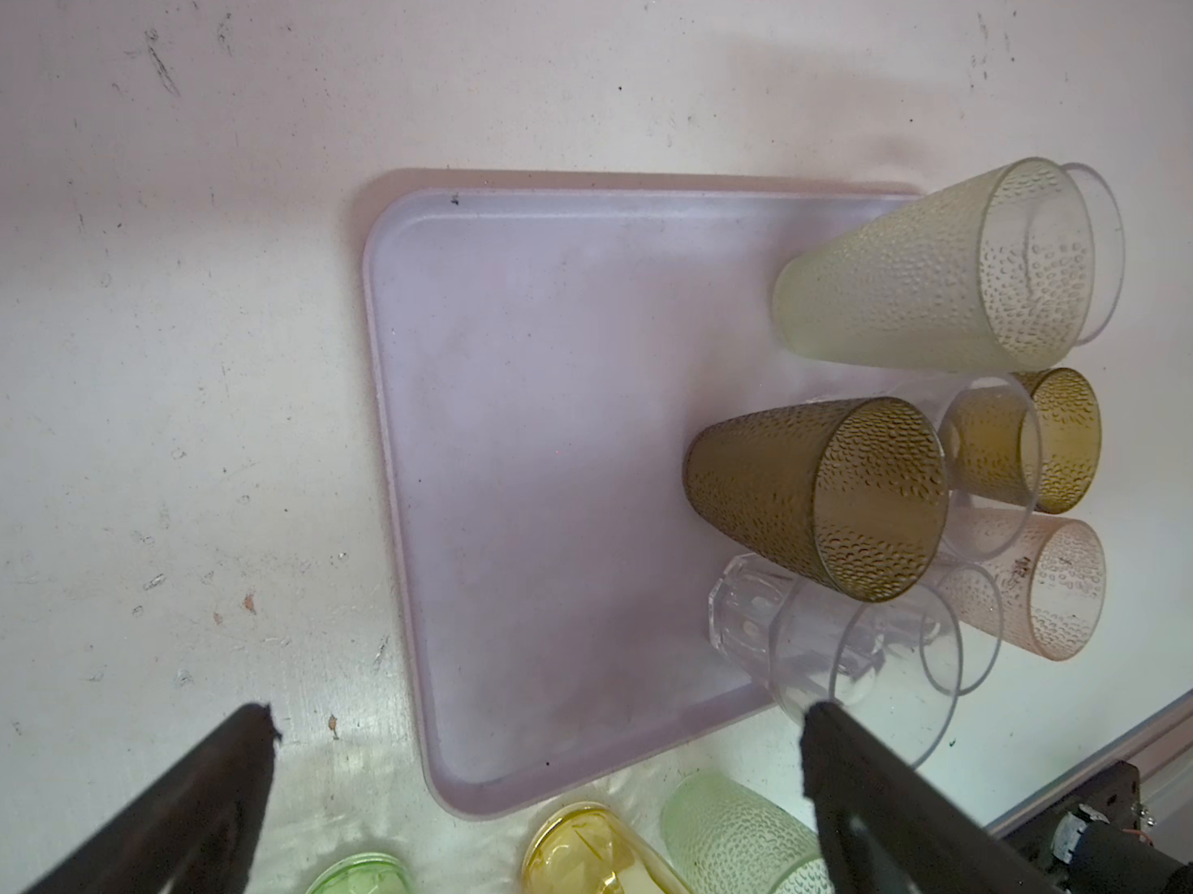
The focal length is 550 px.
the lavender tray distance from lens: 0.26 m.
